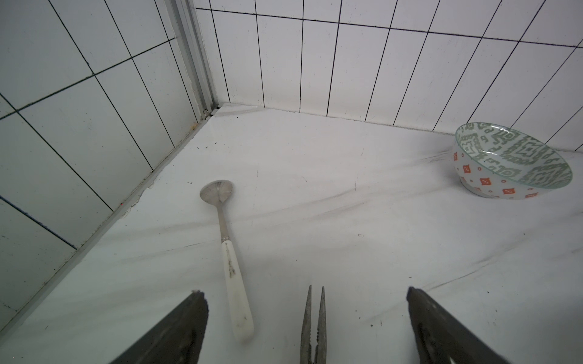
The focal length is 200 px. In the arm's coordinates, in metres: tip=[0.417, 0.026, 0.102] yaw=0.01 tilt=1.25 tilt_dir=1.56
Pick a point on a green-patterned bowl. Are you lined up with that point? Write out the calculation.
Green-patterned bowl: at (511, 160)
Spot straight below the gripper: (294, 338)
Error right in the picture: about 0.294 m
Error up in the picture: about 0.188 m
Picture right, in the arm's axes = (cos(yaw), sin(yaw)) = (cos(0.01), sin(0.01)) = (1.000, 0.010)
Picture up, in the arm's axes = (-sin(yaw), cos(yaw)) = (-0.010, 1.000)
Move = error right * picture right + error up * picture up = 0.294 * (1.000, 0.010) + 0.188 * (-0.010, 1.000) = (0.292, 0.191) m
New position = tip + move = (0.417, 0.026) + (0.292, 0.191) = (0.709, 0.217) m
Length of the move = sqrt(0.292^2 + 0.191^2) = 0.349 m
Lined up (within 0.02 m)? 0.349 >= 0.02, so no
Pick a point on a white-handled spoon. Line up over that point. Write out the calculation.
White-handled spoon: at (227, 252)
Spot straight below the gripper: (294, 338)
Error right in the picture: about -0.066 m
Error up in the picture: about 0.064 m
Picture right, in the arm's axes = (cos(yaw), sin(yaw)) = (cos(0.01), sin(0.01)) = (1.000, 0.010)
Picture up, in the arm's axes = (-sin(yaw), cos(yaw)) = (-0.010, 1.000)
Move = error right * picture right + error up * picture up = -0.066 * (1.000, 0.010) + 0.064 * (-0.010, 1.000) = (-0.067, 0.063) m
New position = tip + move = (0.417, 0.026) + (-0.067, 0.063) = (0.350, 0.089) m
Length of the move = sqrt((-0.067)^2 + 0.063^2) = 0.092 m
Lined up before moving (within 0.02 m)? 0.092 >= 0.02, so no
